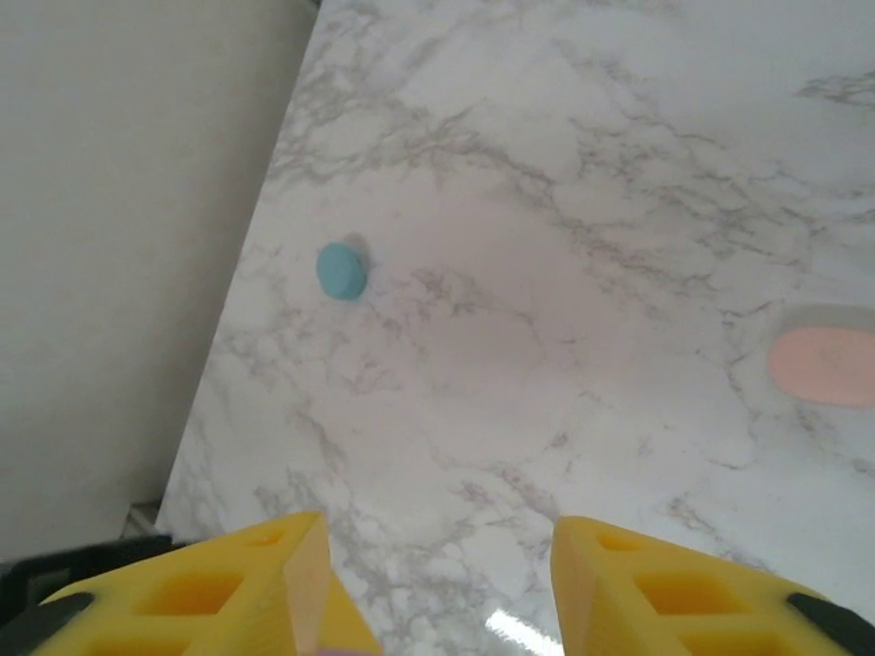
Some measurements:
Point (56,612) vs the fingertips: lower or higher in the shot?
lower
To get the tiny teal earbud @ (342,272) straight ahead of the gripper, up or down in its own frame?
down
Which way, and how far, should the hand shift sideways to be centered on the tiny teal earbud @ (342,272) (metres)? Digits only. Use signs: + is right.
-0.094
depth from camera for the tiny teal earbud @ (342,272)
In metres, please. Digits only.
0.512
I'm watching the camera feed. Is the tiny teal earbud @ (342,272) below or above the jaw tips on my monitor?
above
